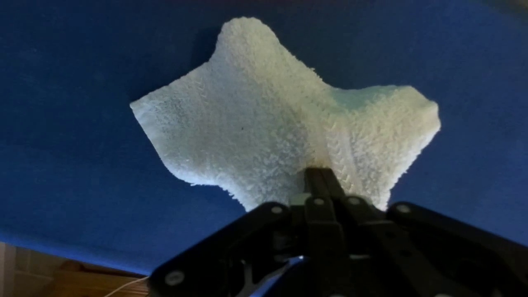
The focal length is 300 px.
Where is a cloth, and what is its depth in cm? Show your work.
Pixel: (248, 122)
Edges: (175, 80), (397, 178)
Apparent size = √((397 - 175)² + (178 - 80)²) = 243 px
Physical size ≈ 16.8 cm
Distance from the camera = focal length · physical size / apparent size = 300 · 16.8 / 243 = 20.7 cm
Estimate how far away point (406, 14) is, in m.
0.24
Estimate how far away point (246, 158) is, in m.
0.19
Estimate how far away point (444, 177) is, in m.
0.29
